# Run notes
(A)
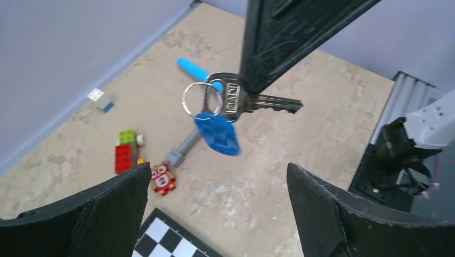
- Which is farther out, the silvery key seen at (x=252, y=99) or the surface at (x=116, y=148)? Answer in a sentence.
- The surface at (x=116, y=148) sits farther back.
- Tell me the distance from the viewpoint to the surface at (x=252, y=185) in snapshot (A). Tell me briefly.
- About 53.2 centimeters.
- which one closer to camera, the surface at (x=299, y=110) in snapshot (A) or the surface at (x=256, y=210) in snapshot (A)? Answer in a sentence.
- The surface at (x=256, y=210) in snapshot (A) is closest.
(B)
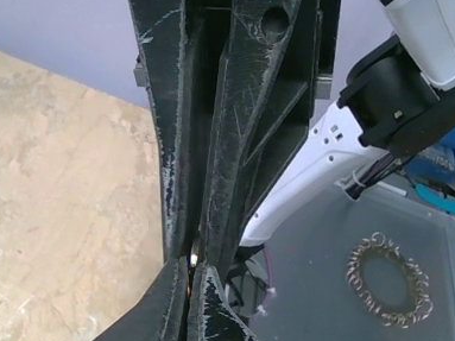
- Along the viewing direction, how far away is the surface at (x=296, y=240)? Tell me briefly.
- About 82.6 centimeters from the camera.
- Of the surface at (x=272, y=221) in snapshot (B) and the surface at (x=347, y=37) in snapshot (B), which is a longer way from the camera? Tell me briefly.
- The surface at (x=347, y=37) in snapshot (B), I'd say.
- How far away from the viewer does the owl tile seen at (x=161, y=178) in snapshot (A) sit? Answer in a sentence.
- It's about 52.6 centimeters away.
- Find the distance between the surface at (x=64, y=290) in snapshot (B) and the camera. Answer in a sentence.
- I'd say 63.5 centimeters.
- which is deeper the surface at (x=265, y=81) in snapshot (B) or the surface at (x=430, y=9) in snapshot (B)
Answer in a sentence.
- It's the surface at (x=430, y=9) in snapshot (B).
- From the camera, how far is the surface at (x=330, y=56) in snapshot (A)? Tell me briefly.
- Approximately 71.6 centimeters.
